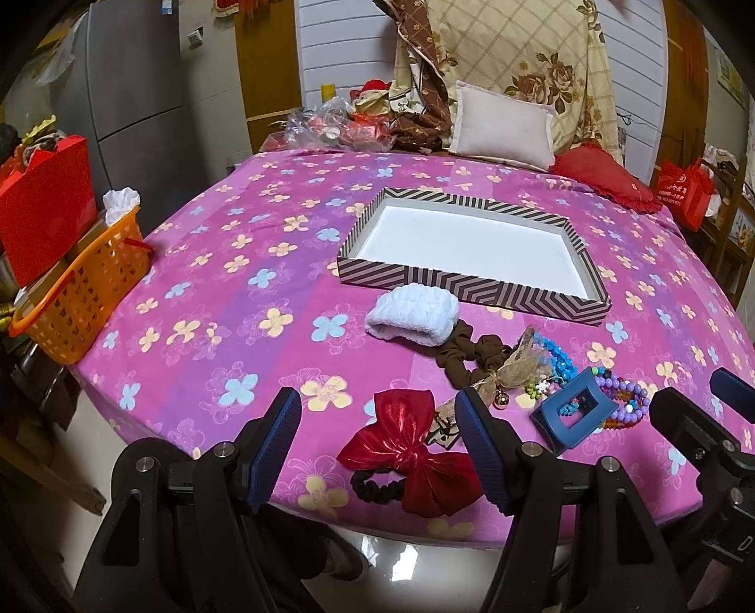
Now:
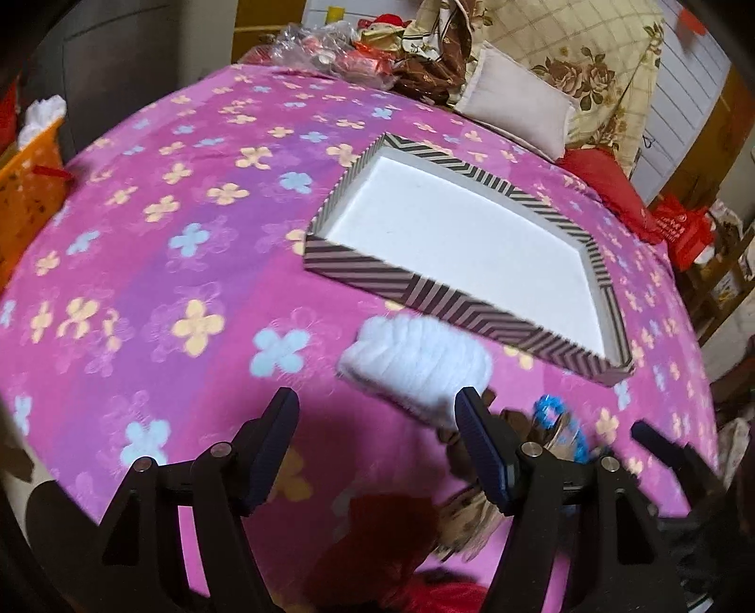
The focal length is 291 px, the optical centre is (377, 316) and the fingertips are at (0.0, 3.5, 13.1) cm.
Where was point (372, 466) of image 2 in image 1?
[391, 383]
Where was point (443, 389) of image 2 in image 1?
[420, 314]
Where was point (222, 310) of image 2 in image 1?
[291, 311]
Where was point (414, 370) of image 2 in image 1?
[403, 310]
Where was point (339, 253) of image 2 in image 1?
[358, 264]
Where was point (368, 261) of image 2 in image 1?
[376, 265]
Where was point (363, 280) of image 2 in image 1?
[378, 280]
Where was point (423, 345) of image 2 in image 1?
[407, 297]
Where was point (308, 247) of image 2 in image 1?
[339, 266]
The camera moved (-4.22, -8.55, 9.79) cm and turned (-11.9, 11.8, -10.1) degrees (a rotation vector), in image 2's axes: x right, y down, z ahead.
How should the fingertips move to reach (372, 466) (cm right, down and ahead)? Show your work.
In image 1: (391, 383)
Lens distortion: too large to triangulate
Depth by eye ≈ 15.5 cm
Right of the camera ≈ -0.3 cm
Down from the camera ≈ 8.8 cm
Offset = (right, down, depth) - fingertips = (-0.3, 8.8, 15.5) - (0.0, 3.5, 13.1) = (-0.3, 5.3, 2.4) cm
Would the fingertips close on that exact spot? no
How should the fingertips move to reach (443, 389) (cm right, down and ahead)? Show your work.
In image 1: (420, 314)
Lens distortion: small
Without the rotation = (420, 314) rotated by (11.9, -11.8, 10.1) degrees = (365, 255)
Disparity in y = 255 - 389 = -134 px
Pixels from centre = 255 - 316 = -61 px
Depth = (focal length · move down - pixels from centre · move ahead) / disparity = (291 · (-8.55) - (-61) · 9.79) / (-134) = (-2488.05 - (-597.19)) / (-134) = -1890.86 / (-134) = 14.1 cm
Right of the camera ≈ 3.3 cm
Down from the camera ≈ 3.7 cm
Offset = (right, down, depth) - fingertips = (3.3, 3.7, 14.1) - (0.0, 3.5, 13.1) = (3.3, 0.2, 1.0) cm
Would the fingertips close on that exact spot? maybe
